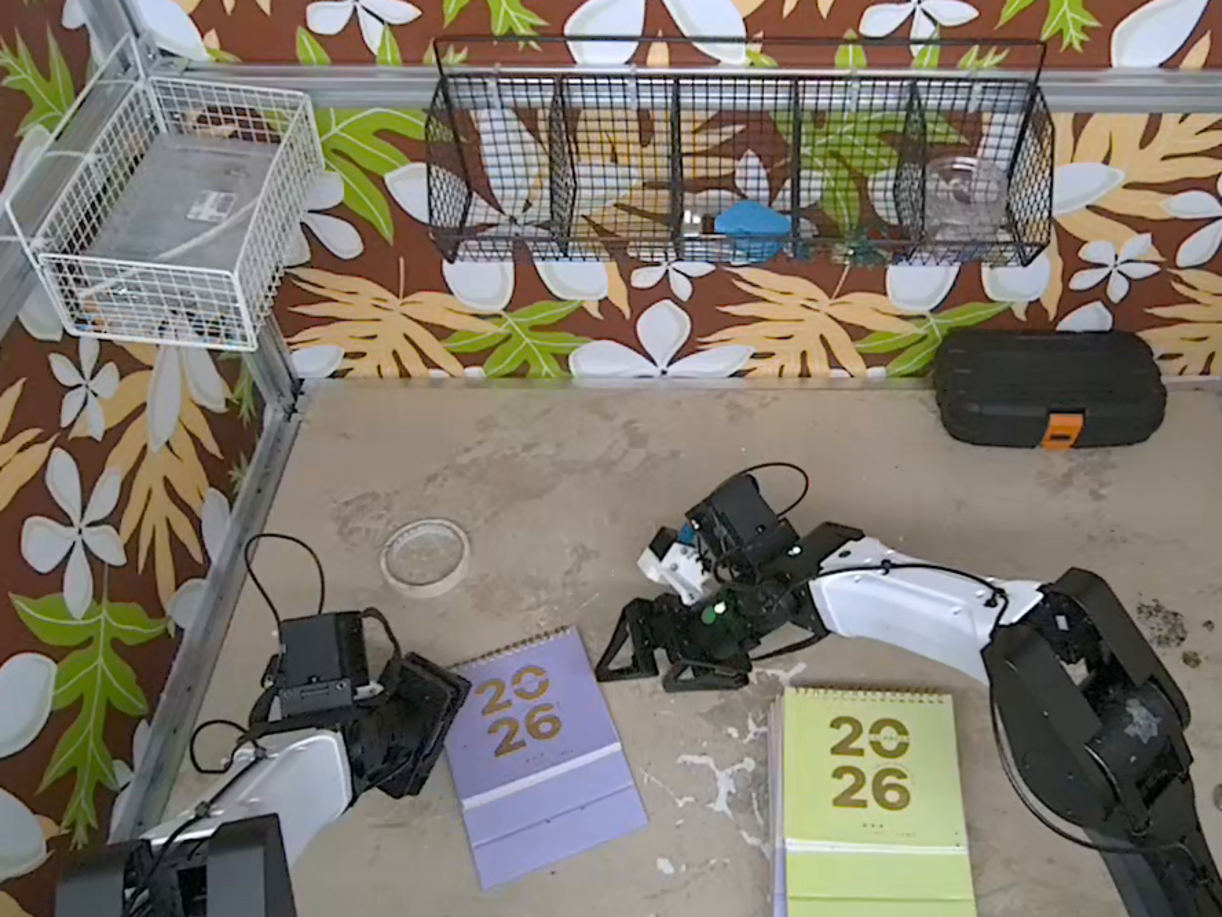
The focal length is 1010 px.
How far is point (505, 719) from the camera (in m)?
0.946
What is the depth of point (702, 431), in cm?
120.4
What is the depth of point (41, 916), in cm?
82.5
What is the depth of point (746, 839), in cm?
88.8
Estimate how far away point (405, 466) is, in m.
1.153
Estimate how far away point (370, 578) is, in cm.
105.5
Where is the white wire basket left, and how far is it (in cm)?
(168, 215), 86.7 cm
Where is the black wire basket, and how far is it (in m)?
(608, 152), 1.014 m
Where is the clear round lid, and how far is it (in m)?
(427, 555), 1.075 m
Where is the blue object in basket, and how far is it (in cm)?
(749, 227), 95.9 cm
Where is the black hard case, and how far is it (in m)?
(1017, 388), 1.171 m
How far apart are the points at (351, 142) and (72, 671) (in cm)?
55.9
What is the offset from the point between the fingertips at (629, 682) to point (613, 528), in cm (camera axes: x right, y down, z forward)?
-3.2, -13.8, 16.2
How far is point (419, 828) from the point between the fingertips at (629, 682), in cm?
22.4
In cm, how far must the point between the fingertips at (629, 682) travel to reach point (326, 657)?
29.7
